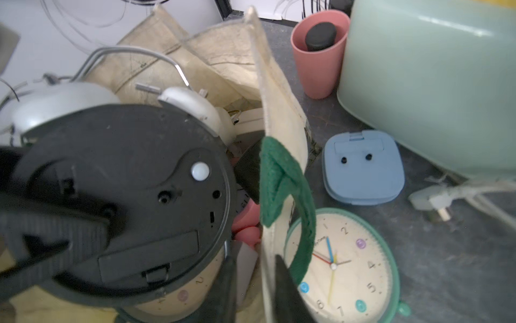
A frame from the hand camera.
Input: Relative to the gripper, is the twin-bell alarm clock near (133,182) on the left? True or false?
Output: True
Input: How far does the hand need to go straight ahead to be even with the twin-bell alarm clock near (133,182)? Give it in centimetres.
Output: Roughly 2.0 cm
